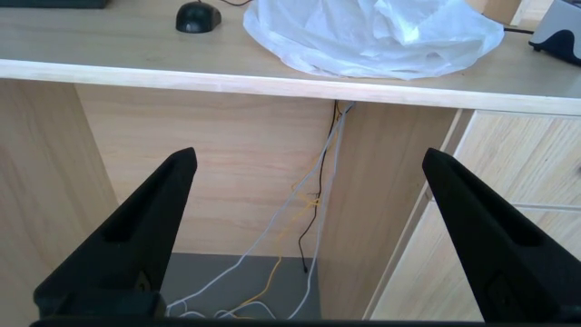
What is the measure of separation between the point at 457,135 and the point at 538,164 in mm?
109

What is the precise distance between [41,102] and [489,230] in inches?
34.98

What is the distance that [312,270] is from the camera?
45.85 inches

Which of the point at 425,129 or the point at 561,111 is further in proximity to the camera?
the point at 425,129

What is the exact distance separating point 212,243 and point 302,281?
38.2cm

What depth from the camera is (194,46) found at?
356 mm

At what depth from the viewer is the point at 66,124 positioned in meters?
0.77

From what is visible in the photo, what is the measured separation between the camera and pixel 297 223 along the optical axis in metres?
1.08

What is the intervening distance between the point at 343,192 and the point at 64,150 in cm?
74.3

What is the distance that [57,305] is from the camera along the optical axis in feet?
0.20

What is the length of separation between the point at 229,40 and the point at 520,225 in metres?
0.38

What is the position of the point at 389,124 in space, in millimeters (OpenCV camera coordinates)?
(184, -81, 523)

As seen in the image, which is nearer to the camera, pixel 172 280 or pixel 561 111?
pixel 561 111

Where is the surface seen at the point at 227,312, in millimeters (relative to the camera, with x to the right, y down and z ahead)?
(-211, 509, 1069)

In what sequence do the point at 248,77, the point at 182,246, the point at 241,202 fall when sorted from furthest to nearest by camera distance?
the point at 182,246, the point at 241,202, the point at 248,77

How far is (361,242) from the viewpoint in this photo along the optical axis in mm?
655

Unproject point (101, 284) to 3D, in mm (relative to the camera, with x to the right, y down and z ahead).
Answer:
(-42, 26, 68)

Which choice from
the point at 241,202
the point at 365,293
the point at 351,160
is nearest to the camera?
the point at 365,293

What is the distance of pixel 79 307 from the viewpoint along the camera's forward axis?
0.205ft

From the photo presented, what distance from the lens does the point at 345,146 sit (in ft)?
2.63

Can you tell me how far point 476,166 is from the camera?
352 millimetres

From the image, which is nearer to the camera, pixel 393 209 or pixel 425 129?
pixel 425 129

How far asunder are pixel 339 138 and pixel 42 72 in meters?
0.68
